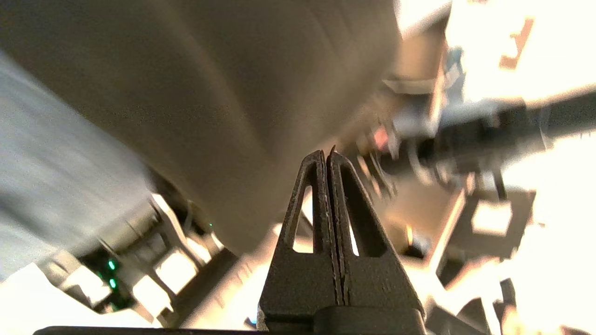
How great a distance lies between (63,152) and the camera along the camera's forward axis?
0.607 ft

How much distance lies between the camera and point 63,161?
0.188 meters

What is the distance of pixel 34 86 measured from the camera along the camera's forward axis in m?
0.158

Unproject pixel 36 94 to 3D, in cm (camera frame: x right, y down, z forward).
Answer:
(-13.9, -4.1, 15.9)

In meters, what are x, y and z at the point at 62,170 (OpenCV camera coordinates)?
(-0.150, -0.001, 0.190)

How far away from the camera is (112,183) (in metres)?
0.226

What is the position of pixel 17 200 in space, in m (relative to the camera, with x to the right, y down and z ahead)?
(-0.164, 0.017, 0.175)

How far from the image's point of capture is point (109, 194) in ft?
0.756

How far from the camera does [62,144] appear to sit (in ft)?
0.597

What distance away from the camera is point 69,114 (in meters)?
0.178

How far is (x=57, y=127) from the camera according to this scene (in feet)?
0.576
